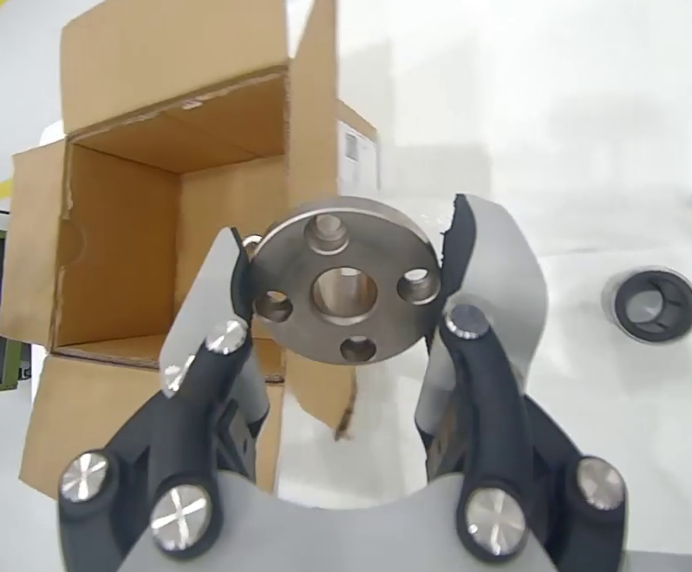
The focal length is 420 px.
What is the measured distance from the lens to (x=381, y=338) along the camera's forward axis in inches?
4.92

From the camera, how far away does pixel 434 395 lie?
9.1 centimetres

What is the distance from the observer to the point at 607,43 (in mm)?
324

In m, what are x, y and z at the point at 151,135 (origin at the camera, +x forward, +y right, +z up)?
(0.414, -0.206, 0.155)

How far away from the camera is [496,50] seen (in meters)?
0.372

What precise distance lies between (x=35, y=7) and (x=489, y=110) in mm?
3108

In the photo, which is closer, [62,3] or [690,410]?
[690,410]

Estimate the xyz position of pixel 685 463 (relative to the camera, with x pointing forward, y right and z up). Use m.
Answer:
(0.310, 0.258, -0.138)

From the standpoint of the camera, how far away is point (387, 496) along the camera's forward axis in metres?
0.430

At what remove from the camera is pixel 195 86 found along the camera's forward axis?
327mm

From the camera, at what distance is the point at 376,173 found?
1.397 feet

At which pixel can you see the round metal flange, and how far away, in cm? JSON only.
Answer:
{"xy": [375, 256], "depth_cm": 11.2}

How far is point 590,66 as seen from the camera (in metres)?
0.332

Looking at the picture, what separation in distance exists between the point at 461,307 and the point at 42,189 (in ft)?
1.745

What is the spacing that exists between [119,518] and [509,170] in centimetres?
38.3

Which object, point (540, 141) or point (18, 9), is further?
point (18, 9)

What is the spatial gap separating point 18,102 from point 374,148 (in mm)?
2662

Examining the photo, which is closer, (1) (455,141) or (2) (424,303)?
(2) (424,303)
